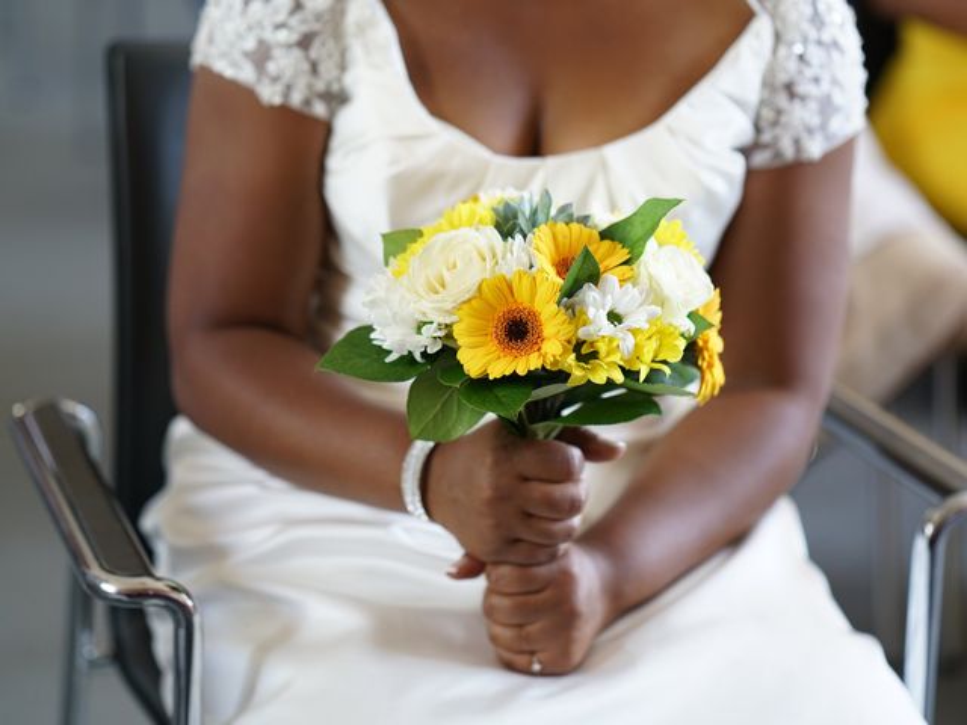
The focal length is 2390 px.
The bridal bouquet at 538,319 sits 1.4 m from the camera.
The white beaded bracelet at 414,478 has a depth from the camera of 1.6 m.
